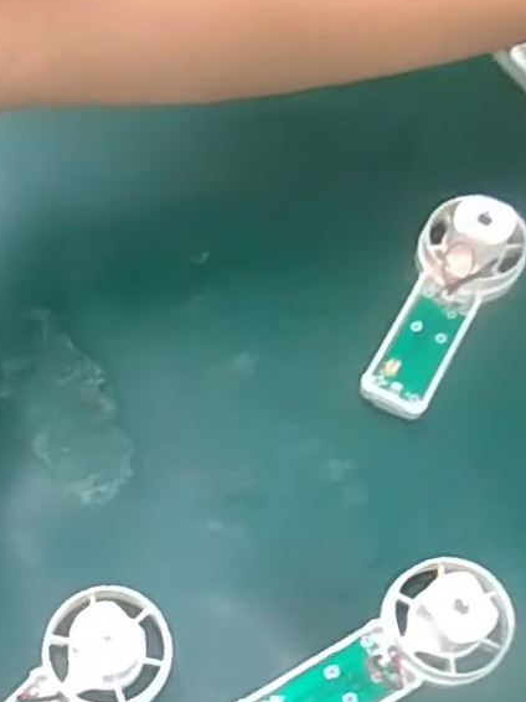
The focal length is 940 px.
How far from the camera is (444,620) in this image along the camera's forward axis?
28.4 cm

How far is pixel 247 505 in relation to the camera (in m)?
0.324

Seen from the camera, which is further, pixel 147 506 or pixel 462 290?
pixel 462 290

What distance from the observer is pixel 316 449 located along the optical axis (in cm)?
33.5

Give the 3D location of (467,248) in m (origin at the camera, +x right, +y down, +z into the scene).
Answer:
(0.074, -0.036, 0.359)

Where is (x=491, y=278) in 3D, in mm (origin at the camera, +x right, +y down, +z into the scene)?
(84, -26, 364)

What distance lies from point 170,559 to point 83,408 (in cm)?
6.7

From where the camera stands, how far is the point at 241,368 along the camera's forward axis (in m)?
0.356

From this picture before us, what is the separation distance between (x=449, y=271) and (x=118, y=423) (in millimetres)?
134

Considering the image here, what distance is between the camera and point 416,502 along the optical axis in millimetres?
334

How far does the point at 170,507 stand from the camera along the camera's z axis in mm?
322

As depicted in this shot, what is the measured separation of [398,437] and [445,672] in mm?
89

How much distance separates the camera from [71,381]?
0.345 meters

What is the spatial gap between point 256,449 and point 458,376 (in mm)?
82

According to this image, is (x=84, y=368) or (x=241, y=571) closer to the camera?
(x=241, y=571)

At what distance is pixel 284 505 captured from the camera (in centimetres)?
32.5

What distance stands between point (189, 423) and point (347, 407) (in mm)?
58

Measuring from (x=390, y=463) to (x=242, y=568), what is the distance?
0.220 feet

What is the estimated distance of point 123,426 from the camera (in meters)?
0.340

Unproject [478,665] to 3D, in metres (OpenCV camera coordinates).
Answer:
(0.067, 0.099, 0.291)
